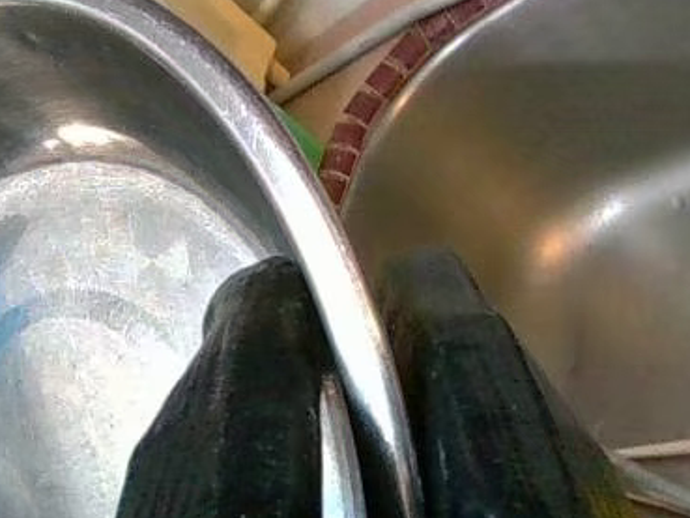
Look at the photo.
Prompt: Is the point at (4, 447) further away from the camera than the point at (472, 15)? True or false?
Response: False

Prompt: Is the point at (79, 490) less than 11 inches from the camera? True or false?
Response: True

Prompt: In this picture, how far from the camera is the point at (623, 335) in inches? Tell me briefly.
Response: Maybe 15.1 inches.

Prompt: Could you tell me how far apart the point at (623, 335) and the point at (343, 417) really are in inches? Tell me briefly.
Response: 13.4 inches or so.

